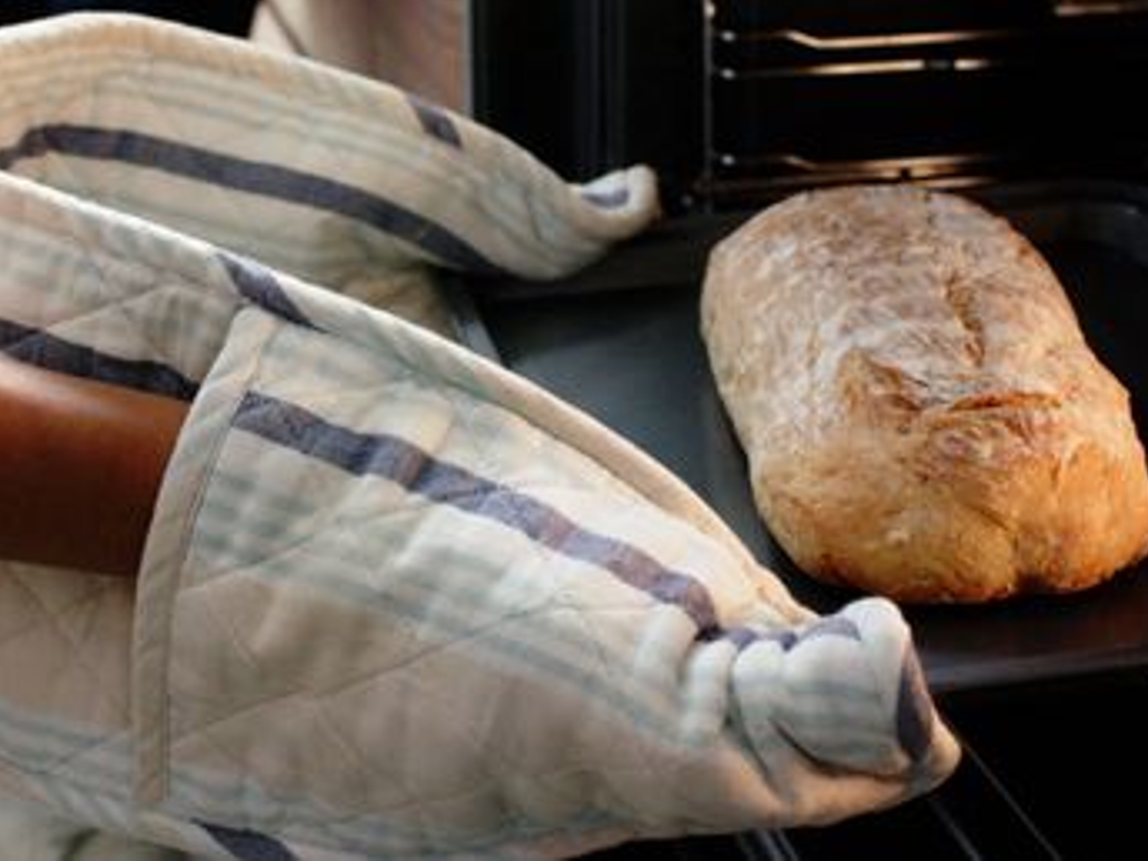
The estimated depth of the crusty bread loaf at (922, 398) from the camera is 1.4 m.
